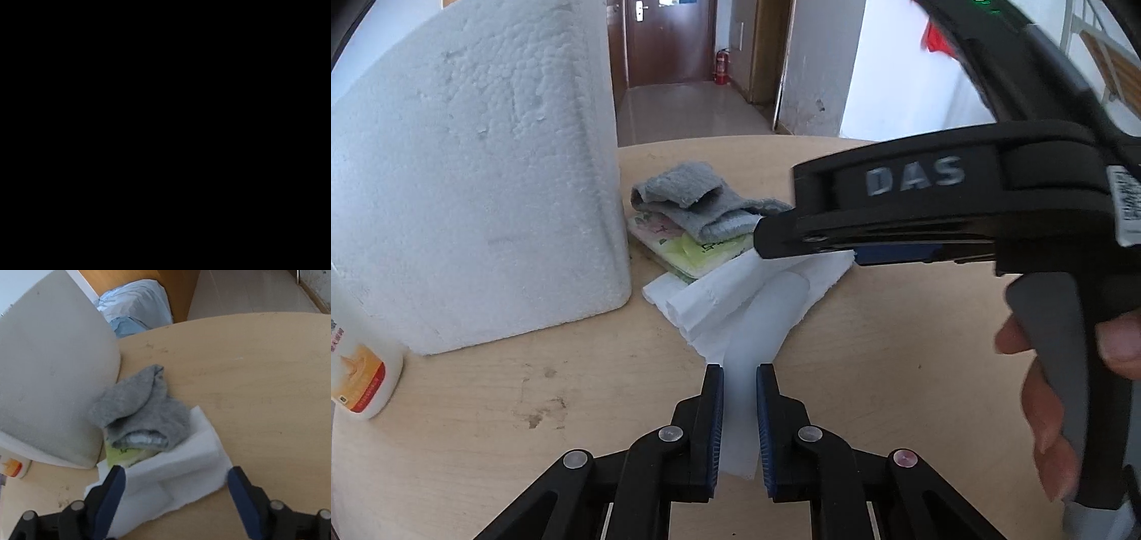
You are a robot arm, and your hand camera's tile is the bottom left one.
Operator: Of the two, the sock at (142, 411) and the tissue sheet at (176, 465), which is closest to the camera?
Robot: Going with the tissue sheet.
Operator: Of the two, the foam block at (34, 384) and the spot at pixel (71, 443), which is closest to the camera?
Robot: Going with the foam block at (34, 384).
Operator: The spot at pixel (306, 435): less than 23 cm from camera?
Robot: Yes
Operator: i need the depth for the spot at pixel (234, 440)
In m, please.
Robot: That's 0.131 m.
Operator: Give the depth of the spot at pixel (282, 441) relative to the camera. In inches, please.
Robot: Around 4.5 in.
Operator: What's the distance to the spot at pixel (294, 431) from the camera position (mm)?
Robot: 112 mm or so.
